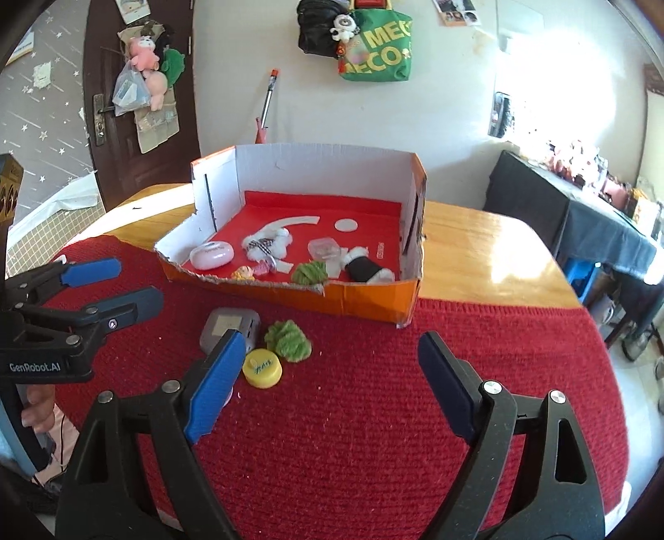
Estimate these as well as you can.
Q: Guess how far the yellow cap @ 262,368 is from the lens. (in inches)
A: about 6.5 in
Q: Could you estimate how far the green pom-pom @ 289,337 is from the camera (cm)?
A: about 17.8 cm
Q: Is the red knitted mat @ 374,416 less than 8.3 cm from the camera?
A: no
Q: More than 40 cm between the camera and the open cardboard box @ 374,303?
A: no
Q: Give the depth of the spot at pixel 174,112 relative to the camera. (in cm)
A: about 114.7 cm
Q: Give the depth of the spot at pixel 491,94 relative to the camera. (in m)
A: about 0.895 m
